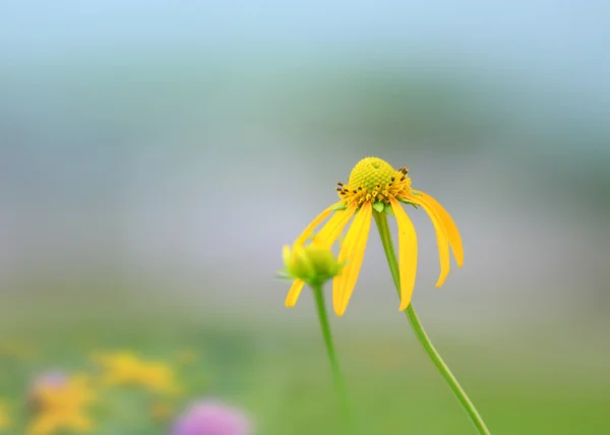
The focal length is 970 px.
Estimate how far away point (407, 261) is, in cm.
25.4
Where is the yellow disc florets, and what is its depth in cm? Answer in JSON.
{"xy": [374, 183], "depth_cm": 28.9}
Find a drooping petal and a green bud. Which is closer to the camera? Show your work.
Drooping petal: at (352, 258), depth ~ 25.2 cm
Green bud: at (310, 263), depth ~ 22.0 cm
Compare the depths: 22.0 < 25.2
Closer: green bud
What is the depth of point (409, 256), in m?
0.255
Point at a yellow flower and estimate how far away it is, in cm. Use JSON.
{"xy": [363, 204], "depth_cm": 28.8}
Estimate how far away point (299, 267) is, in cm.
22.0
